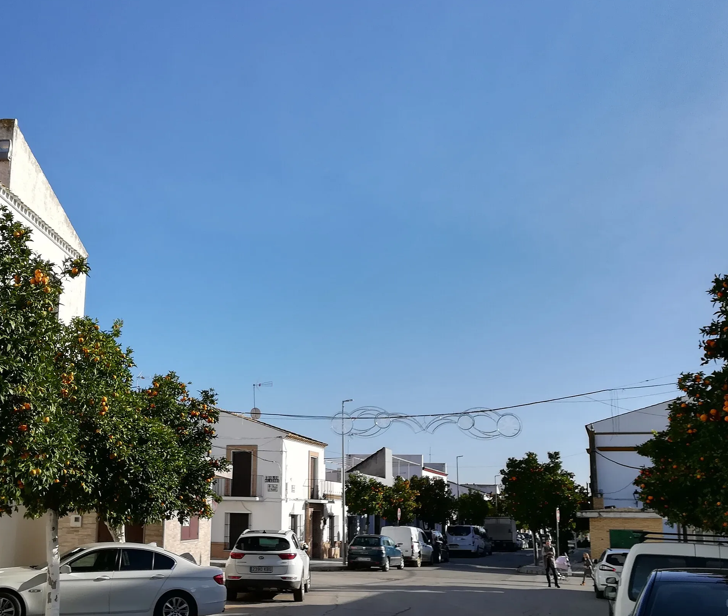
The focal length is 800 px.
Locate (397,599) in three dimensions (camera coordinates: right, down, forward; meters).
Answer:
(0.88, 7.55, 20.66)

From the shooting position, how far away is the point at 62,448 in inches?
411

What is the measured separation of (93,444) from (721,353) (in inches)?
386

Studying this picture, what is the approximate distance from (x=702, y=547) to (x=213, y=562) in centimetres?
3314

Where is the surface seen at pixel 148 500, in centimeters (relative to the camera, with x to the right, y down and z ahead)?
(-402, 358, 1492)

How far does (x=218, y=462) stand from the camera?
20.2 metres

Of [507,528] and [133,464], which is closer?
[133,464]

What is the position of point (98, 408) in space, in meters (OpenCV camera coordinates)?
(-4.20, 1.59, 12.66)

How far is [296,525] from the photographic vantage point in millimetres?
44907

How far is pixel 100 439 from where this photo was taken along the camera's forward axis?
44.0 ft

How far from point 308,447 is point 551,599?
87.3ft

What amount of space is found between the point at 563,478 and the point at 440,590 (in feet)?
52.8

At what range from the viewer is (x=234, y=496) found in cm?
4288

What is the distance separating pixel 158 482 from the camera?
49.0ft

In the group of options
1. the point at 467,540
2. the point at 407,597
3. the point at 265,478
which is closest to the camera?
the point at 407,597

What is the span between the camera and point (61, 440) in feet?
33.9

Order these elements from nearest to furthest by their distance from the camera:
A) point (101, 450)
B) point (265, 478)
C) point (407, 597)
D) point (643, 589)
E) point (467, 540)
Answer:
point (643, 589) → point (101, 450) → point (407, 597) → point (265, 478) → point (467, 540)

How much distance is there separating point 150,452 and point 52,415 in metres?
4.99

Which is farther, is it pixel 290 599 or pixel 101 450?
pixel 290 599

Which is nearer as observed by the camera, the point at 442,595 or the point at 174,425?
the point at 174,425

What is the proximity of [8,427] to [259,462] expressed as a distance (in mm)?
34349

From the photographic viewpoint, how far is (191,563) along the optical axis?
14.7 metres

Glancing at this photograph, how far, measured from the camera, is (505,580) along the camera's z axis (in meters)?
31.6
